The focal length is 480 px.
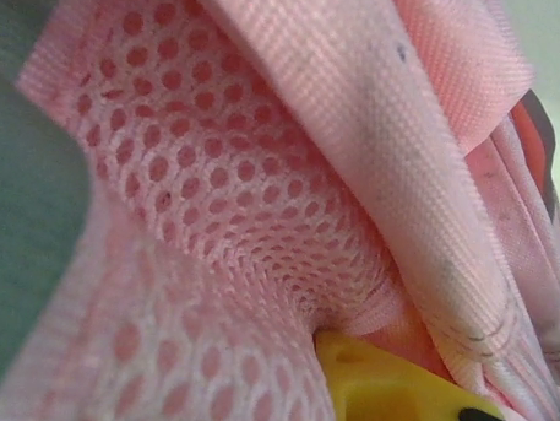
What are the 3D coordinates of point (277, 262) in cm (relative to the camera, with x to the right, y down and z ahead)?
(0.0, 0.8, 7.3)

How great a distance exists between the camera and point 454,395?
0.229 feet

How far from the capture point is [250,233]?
70 mm

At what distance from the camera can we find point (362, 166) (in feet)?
0.21

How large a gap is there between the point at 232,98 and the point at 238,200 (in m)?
0.01

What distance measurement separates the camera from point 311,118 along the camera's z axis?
0.195 feet

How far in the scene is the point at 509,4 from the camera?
49.2cm

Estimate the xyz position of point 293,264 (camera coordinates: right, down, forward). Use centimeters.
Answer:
(0.2, 0.8, 7.4)

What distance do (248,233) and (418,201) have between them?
0.02m

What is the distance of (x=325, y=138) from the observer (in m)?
0.06

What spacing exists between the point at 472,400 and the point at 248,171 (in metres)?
0.04

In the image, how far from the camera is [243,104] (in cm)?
6.3

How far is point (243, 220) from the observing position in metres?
0.07

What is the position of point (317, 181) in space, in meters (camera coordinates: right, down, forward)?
(0.005, -0.004, 0.067)

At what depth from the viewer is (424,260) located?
0.07 meters

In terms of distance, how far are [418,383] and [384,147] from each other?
35 millimetres
